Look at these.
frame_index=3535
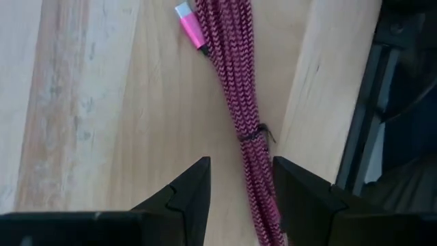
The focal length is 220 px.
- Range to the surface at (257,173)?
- ~0.119 m
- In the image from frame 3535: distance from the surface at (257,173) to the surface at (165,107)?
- ~0.063 m
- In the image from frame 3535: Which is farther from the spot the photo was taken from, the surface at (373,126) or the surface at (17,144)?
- The surface at (373,126)
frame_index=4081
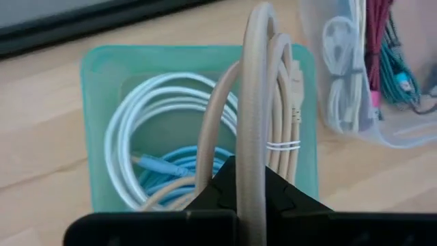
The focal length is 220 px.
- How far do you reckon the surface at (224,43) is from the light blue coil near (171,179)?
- ~0.154 m
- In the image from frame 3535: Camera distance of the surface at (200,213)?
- ~0.080 m
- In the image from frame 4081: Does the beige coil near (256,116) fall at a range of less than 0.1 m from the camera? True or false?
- True
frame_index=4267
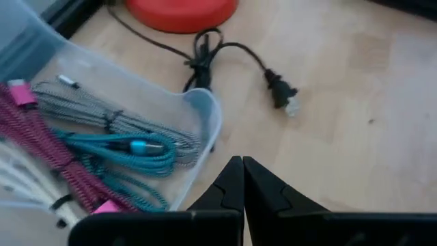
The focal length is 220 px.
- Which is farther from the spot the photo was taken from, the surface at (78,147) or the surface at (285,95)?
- The surface at (285,95)
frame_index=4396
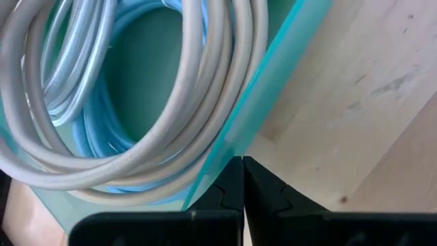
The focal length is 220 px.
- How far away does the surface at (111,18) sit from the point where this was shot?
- ~0.128 m
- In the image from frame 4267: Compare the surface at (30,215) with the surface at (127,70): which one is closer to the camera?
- The surface at (30,215)
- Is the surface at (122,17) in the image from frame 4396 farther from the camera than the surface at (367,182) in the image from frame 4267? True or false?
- False
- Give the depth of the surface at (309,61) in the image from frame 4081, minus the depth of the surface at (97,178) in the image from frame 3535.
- 0.129 m
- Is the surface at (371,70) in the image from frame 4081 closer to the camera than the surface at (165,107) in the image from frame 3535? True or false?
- False
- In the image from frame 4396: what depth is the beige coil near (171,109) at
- ~0.092 m
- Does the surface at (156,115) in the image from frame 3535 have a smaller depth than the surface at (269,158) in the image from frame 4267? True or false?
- True
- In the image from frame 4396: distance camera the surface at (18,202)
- ~0.279 m
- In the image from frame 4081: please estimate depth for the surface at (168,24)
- ~0.231 m
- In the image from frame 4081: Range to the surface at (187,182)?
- ~0.216 m
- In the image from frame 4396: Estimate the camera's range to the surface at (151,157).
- ~0.102 m
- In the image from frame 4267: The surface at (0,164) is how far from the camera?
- ~0.138 m
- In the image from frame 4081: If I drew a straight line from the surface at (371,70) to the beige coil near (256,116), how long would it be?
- ~0.234 m
